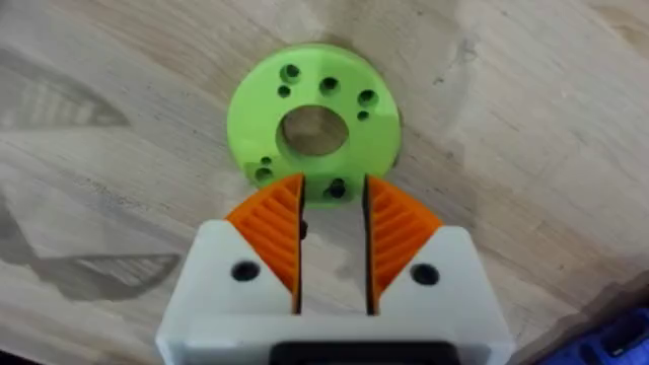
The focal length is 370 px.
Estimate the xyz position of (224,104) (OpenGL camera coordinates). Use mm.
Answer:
(-57, 40, -202)

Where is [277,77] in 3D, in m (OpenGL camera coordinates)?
(-0.026, 0.050, -0.187)

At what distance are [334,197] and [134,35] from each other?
0.440ft

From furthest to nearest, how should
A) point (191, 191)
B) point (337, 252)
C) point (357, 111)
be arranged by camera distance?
point (337, 252) > point (191, 191) > point (357, 111)

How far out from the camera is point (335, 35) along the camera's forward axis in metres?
0.183

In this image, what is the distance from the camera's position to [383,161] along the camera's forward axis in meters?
0.212

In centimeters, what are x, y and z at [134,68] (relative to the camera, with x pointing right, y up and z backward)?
(-10.1, 5.7, -19.3)

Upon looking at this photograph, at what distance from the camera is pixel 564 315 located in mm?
286

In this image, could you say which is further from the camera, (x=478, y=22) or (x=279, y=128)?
(x=279, y=128)

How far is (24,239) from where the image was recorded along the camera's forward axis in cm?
25.4

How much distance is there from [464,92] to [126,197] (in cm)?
21.1

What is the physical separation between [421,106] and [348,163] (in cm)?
5.1

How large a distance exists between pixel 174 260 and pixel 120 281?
50 millimetres

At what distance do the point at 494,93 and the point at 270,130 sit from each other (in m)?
0.122

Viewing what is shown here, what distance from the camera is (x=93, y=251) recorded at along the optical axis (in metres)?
0.258

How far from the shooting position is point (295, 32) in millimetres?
183

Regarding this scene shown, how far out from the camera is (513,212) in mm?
236

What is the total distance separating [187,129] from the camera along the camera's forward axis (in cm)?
21.0

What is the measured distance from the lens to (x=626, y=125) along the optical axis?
20.6 centimetres

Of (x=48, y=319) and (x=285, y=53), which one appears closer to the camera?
(x=285, y=53)

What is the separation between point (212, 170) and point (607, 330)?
0.303 metres

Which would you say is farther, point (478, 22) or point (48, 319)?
point (48, 319)

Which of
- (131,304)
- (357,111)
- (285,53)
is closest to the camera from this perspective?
(285,53)
